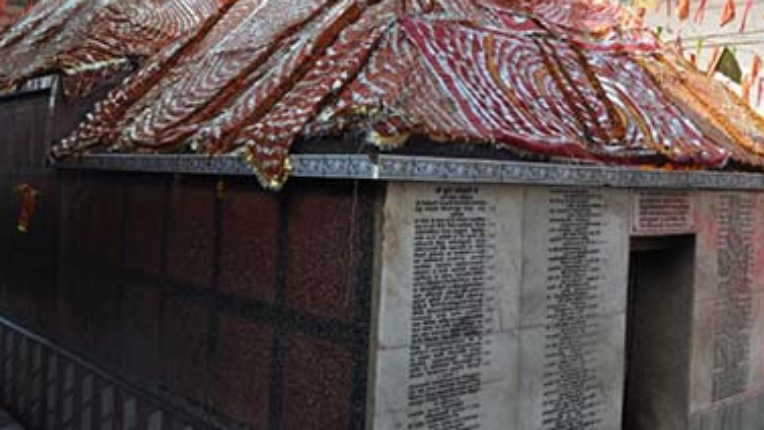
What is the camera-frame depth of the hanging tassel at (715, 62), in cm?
997.3
